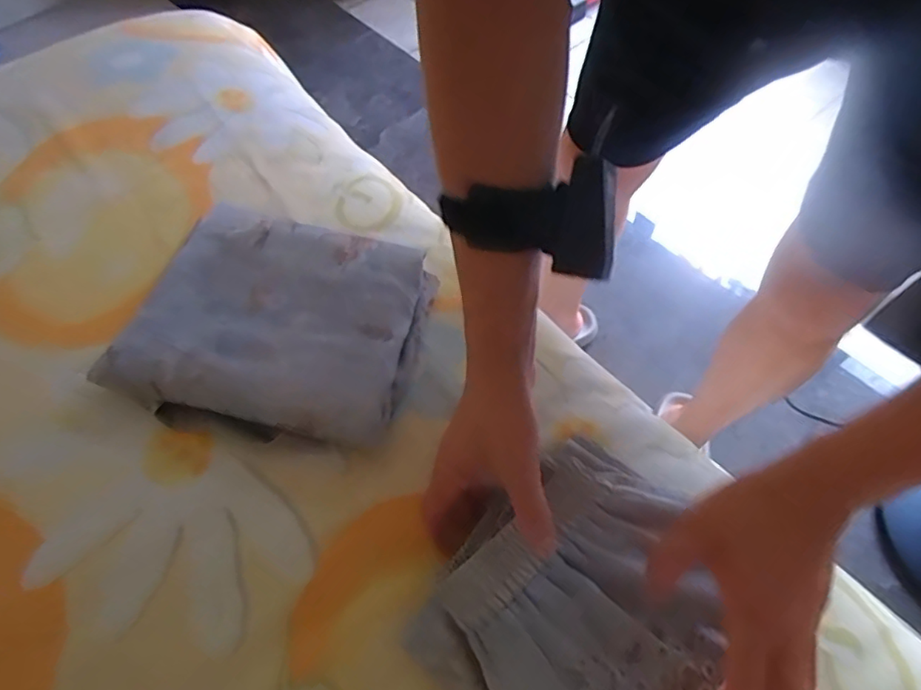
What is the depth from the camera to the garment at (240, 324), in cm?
52.1
